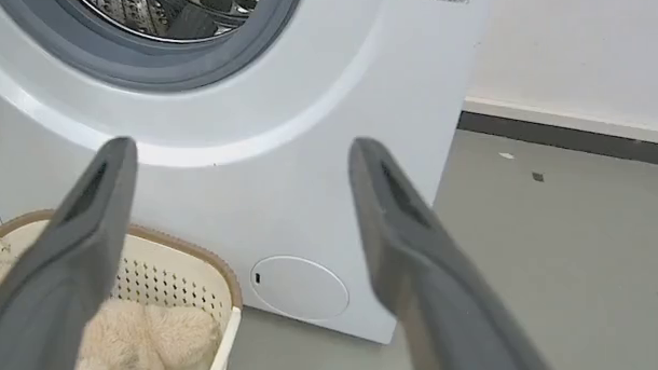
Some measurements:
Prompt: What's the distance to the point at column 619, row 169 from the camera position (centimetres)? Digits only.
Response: 101.3

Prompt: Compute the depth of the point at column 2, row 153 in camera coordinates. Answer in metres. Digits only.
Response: 0.569

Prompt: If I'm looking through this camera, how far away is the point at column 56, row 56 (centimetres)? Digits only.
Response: 49.0

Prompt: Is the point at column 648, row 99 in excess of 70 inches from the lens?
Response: Nope

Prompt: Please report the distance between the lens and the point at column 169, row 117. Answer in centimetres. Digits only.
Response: 51.0

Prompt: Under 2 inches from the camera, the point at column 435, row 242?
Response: Nope

